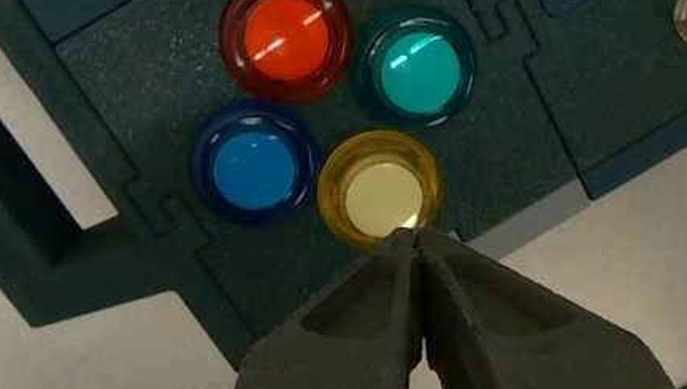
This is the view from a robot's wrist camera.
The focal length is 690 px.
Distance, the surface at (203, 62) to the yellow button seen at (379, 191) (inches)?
2.1 inches
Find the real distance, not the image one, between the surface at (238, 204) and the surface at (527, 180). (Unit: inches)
3.0 inches
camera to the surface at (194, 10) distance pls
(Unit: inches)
6.4 inches
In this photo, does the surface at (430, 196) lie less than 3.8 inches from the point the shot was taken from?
no
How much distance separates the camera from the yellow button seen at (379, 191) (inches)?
6.9 inches
